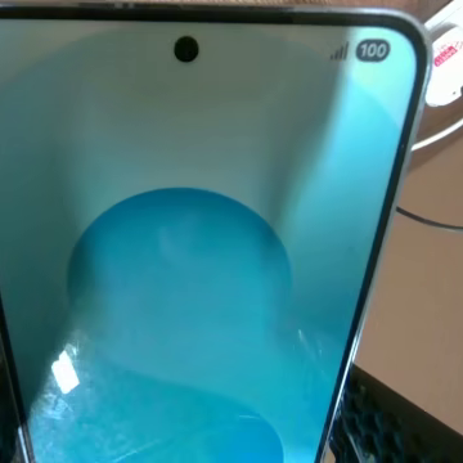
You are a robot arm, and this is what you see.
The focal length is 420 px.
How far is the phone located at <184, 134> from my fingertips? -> 5.8 centimeters
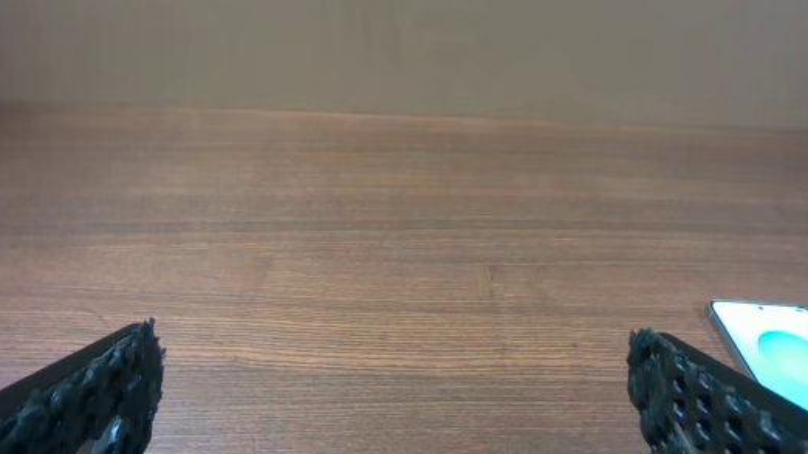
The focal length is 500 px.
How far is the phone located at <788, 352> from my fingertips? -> 34.2 centimeters
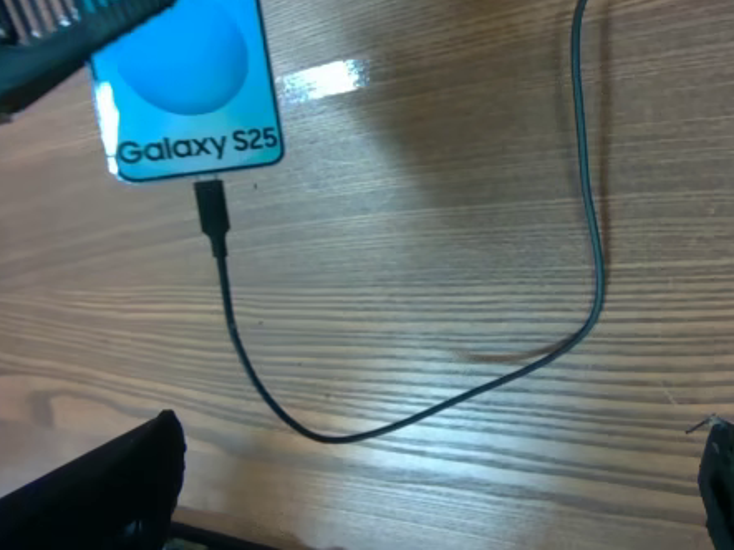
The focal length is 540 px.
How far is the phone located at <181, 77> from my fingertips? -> 19.3 centimeters
